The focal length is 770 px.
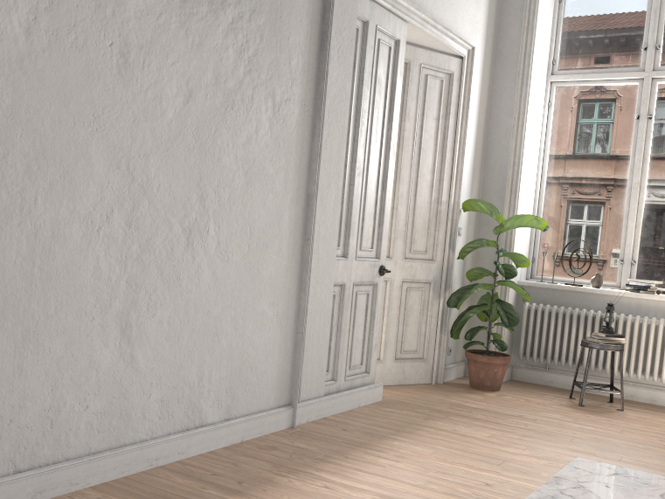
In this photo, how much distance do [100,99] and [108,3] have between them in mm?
405

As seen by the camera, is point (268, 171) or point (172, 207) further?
point (268, 171)

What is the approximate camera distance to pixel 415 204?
21.5ft

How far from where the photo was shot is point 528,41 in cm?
719

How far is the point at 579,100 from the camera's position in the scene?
24.5ft

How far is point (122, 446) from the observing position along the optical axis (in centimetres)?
358

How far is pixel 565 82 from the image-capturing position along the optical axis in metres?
7.50

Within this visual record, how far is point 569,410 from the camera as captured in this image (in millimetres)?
6183

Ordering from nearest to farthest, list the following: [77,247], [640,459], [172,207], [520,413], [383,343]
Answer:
[77,247] < [172,207] < [640,459] < [520,413] < [383,343]

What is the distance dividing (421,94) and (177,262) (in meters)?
3.37

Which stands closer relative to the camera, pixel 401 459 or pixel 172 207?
pixel 172 207

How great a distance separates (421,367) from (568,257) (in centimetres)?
188

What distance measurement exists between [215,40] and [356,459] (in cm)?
234

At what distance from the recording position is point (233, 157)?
413cm

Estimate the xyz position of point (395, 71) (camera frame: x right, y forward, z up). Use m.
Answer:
(0.45, 5.73, 1.29)

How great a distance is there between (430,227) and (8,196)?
427 centimetres

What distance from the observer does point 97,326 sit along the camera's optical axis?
339 centimetres

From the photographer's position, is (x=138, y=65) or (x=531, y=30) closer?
(x=138, y=65)

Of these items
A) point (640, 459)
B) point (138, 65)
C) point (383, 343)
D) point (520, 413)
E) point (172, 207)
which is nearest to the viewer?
point (138, 65)

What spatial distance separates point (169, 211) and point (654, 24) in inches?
207

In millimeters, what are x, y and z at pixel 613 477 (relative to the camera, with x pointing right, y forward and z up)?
(1056, 2947, -859)

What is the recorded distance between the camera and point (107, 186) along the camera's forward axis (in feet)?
11.1

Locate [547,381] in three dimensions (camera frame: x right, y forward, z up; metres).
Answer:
(1.98, 7.25, -1.22)
